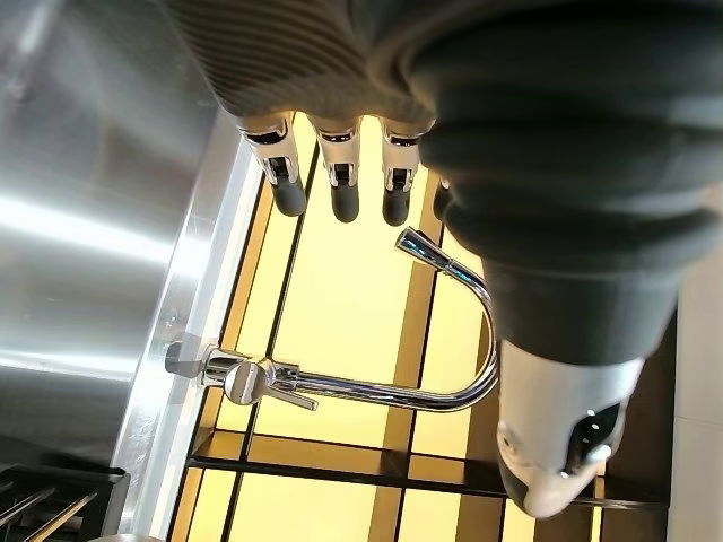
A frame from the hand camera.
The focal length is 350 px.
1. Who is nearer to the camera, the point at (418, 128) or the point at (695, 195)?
I'd say the point at (695, 195).
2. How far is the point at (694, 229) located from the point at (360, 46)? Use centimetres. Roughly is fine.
I get 6 cm.
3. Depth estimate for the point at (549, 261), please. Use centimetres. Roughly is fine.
That's 6 cm.
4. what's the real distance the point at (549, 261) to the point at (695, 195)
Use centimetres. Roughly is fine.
Roughly 2 cm in a straight line.
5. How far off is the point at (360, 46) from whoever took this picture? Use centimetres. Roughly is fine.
Around 7 cm.
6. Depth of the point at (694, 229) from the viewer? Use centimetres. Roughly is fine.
The point at (694, 229) sits about 6 cm away.
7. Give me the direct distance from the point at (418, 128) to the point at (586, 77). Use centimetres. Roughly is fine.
Estimated: 8 cm.
